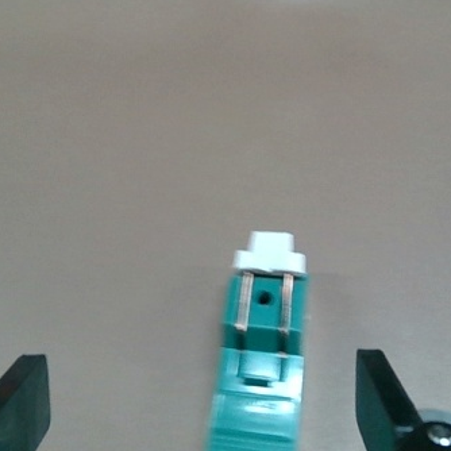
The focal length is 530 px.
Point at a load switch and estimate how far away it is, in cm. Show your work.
Position in the image: (261, 374)
Endpoints: (220, 355), (304, 363)
Span in pixels = sqrt((304 - 220)**2 + (363 - 355)**2) = 84 px
True span ~ 4.3 cm
Distance = focal length * true span / span in pixels = 530 * 4.3 / 84 = 27.1 cm
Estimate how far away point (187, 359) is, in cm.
30.1
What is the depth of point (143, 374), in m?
0.30
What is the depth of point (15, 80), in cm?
47.2
